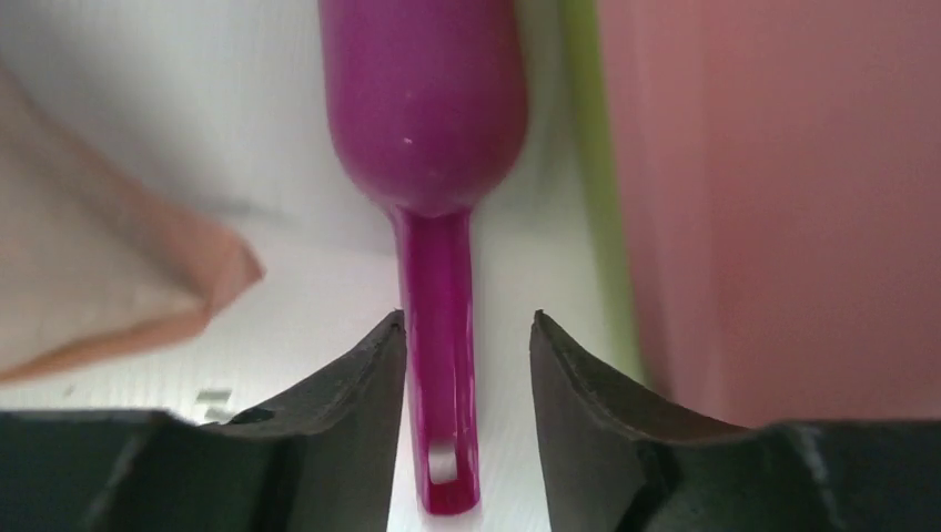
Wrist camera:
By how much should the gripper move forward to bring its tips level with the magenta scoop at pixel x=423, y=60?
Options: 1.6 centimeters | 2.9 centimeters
2.9 centimeters
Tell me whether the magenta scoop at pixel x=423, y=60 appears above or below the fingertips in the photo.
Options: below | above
above
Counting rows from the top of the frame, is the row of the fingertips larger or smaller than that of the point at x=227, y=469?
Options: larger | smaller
smaller
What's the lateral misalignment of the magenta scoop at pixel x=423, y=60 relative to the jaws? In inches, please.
Left 0.4 inches
